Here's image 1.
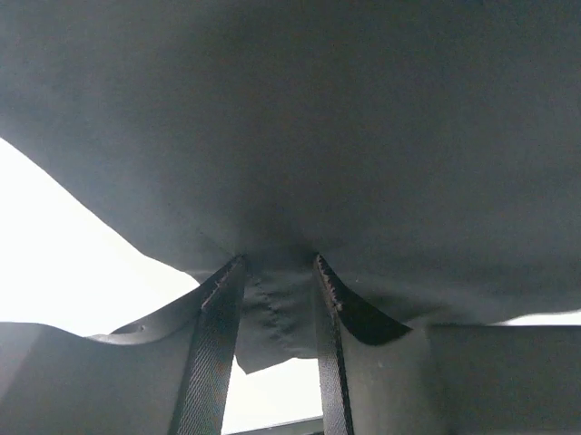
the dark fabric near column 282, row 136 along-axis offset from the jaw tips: 0.8 cm
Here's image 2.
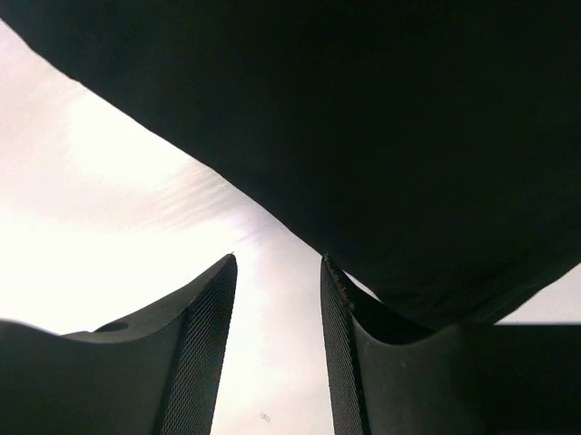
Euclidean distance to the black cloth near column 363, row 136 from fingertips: 7.2 cm
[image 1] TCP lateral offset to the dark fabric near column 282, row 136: right by 0.4 cm
